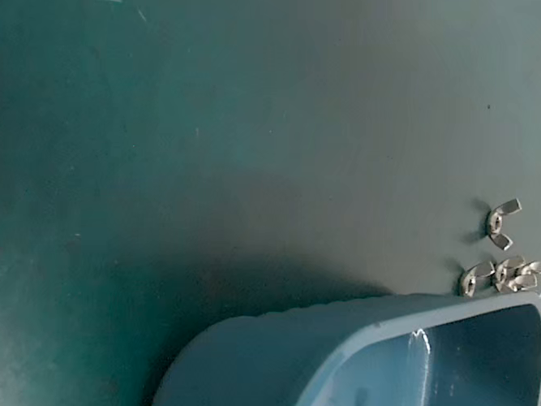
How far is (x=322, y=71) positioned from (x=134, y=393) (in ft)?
0.476

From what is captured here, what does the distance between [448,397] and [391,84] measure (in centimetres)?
17.4

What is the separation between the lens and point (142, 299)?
0.566ft

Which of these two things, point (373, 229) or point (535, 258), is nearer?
point (373, 229)

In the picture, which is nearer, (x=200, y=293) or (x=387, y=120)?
(x=200, y=293)

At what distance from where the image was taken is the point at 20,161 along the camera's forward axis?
0.140 m

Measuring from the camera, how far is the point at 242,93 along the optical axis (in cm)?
20.5

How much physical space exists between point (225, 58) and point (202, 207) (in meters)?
0.049

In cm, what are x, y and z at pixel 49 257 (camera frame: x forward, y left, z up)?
(14.7, 6.3, -1.5)

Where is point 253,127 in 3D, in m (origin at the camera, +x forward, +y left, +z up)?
(0.210, 0.008, 0.025)

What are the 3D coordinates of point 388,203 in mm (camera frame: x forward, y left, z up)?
(293, -58, -2)

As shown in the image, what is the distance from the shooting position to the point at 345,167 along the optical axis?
260 millimetres

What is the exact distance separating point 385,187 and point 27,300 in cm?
19.5

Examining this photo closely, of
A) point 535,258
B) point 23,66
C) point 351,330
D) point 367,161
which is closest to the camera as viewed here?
point 23,66

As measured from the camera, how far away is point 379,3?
0.891ft

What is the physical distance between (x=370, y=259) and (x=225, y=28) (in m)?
0.136

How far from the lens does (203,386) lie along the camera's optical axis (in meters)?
0.157

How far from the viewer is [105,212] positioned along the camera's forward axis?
0.161 m

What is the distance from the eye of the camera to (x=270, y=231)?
0.220 metres

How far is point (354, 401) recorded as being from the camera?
0.280 meters

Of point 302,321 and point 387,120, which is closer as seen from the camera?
point 302,321

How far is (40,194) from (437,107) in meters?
0.244

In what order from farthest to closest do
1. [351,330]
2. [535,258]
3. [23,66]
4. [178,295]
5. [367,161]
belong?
[535,258], [367,161], [178,295], [351,330], [23,66]
